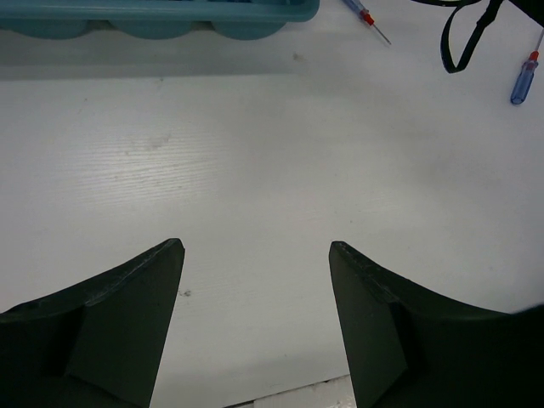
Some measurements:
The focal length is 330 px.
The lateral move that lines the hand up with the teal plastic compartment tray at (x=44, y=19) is 225 mm to the left.
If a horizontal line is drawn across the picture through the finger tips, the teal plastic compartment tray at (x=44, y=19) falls above it.
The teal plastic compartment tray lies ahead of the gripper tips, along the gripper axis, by 279 mm.
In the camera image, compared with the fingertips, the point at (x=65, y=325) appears lower.
